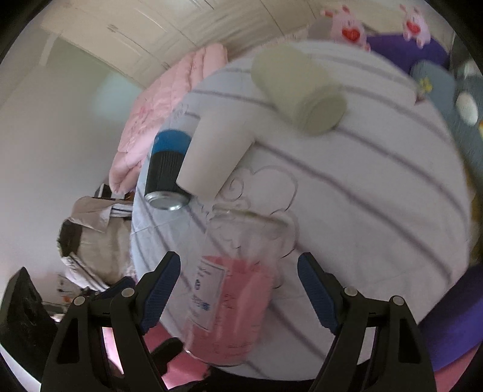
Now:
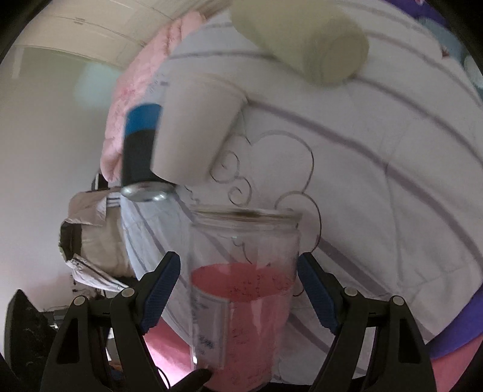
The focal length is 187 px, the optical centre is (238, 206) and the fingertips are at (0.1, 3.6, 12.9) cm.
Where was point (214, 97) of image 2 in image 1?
[231, 136]
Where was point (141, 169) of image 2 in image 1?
[165, 181]
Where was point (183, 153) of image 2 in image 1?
[203, 174]
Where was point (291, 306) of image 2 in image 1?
[271, 296]
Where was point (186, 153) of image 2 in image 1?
[205, 174]
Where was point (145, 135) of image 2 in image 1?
[171, 155]
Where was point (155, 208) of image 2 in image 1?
[167, 216]
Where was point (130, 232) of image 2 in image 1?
[139, 235]
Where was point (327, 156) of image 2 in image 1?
[306, 186]
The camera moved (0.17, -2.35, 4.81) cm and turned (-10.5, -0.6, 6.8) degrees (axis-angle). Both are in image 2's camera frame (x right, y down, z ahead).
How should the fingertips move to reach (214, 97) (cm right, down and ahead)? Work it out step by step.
In image 1: (231, 136)
Lens distortion: too large to triangulate
Depth ≈ 11.7 cm
Right of the camera ≈ -1.7 cm
Down from the camera ≈ -7.9 cm
Offset = (right, down, depth) - fingertips = (-1.7, -7.9, 11.7) - (0.1, 3.6, 12.9) = (-1.8, -11.5, -1.2) cm
Between the fingers? no
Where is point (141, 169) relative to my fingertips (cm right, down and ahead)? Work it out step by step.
In image 1: (165, 181)
Lens distortion: too large to triangulate
Depth ≈ 16.5 cm
Right of the camera ≈ -9.6 cm
Down from the camera ≈ -3.7 cm
Offset = (right, down, depth) - fingertips = (-9.6, -3.7, 16.5) - (0.1, 3.6, 12.9) = (-9.7, -7.3, 3.6) cm
Between the fingers? no
